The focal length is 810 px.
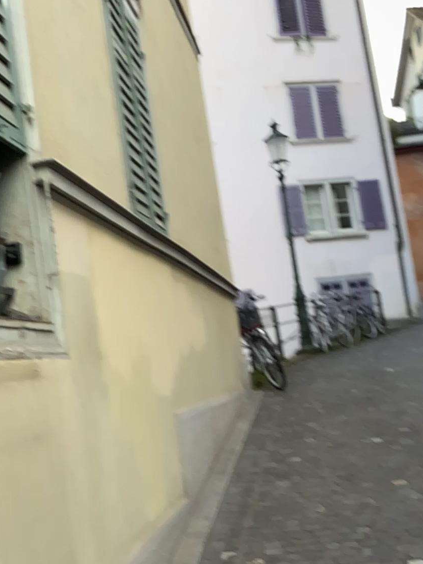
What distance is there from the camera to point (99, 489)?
3.26m

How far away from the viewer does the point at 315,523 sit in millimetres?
4476

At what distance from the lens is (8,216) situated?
10.2ft

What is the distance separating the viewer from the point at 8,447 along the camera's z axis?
7.96ft

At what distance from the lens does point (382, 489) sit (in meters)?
4.91

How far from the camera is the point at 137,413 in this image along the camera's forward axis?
409 cm

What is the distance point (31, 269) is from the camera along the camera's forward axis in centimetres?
308

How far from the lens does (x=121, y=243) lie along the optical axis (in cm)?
442

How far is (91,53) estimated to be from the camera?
14.4ft
